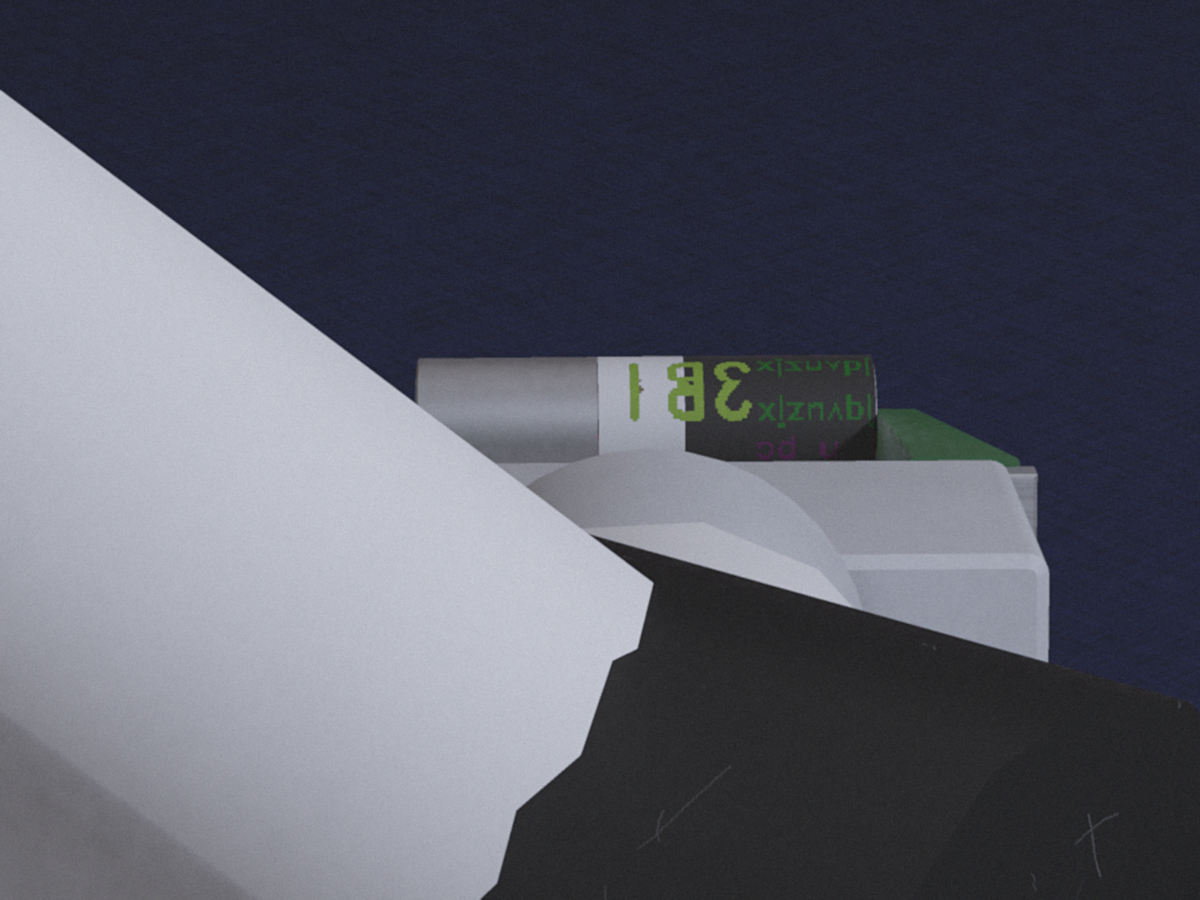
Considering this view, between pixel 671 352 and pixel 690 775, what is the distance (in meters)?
2.278

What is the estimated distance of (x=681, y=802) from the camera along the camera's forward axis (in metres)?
0.417

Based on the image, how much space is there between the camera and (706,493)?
0.555 metres

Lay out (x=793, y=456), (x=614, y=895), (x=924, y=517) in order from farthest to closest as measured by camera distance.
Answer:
(x=793, y=456) → (x=924, y=517) → (x=614, y=895)

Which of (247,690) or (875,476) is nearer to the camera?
(247,690)

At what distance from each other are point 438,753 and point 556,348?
2287mm

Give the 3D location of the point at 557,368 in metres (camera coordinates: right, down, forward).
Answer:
(-0.006, -0.012, 0.730)

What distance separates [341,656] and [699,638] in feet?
0.115

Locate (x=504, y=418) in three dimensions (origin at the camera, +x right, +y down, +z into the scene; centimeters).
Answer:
(-1.4, -0.5, 72.5)

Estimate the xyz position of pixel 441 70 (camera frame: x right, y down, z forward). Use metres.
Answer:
(-0.104, -0.250, 3.158)

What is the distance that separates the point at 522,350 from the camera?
2705mm

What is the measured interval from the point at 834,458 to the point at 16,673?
32.3 cm

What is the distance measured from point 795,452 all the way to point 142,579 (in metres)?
0.319

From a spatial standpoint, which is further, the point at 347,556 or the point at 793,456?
the point at 793,456

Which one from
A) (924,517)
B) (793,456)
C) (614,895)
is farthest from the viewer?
(793,456)

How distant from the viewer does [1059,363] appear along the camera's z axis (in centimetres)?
266.3

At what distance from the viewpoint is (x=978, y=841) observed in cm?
40.9

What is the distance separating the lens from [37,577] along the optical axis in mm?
414

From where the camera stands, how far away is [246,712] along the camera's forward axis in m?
0.417

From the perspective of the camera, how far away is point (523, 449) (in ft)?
2.381

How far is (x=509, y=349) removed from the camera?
2707 mm

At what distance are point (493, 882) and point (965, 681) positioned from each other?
45 millimetres
